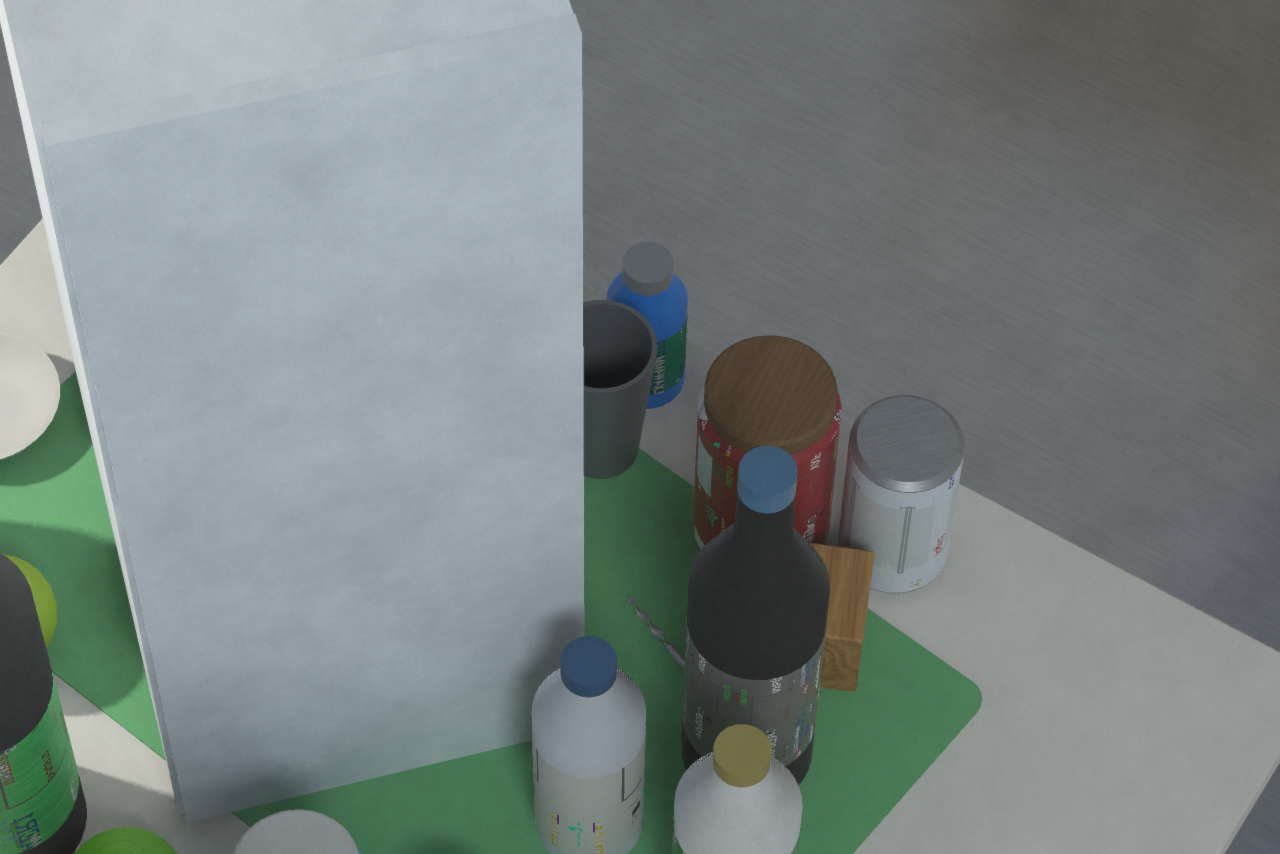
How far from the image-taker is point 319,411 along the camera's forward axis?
1.750m

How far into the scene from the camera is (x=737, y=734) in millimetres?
1867

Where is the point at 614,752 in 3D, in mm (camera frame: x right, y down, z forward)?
(-14, 175, 1940)

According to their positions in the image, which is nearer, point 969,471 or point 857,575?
point 857,575

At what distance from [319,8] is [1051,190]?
6.518ft

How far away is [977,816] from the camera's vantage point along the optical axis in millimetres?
2070

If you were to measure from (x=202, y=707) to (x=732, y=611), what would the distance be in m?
0.295

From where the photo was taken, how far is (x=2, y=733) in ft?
6.225

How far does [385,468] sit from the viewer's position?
1.809 m

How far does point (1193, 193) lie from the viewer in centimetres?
348.3

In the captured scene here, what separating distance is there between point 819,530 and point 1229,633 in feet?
0.824

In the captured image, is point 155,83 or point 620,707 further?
point 620,707

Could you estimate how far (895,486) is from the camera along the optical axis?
2.050 meters

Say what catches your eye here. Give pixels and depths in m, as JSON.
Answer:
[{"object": "can", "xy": [902, 489], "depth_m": 2.050}, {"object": "bottle", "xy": [588, 753], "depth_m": 1.936}]

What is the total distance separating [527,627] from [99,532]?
323mm

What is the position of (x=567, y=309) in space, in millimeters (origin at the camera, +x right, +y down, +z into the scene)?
(-35, -56, 1736)

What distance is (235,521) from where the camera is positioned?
1.811m
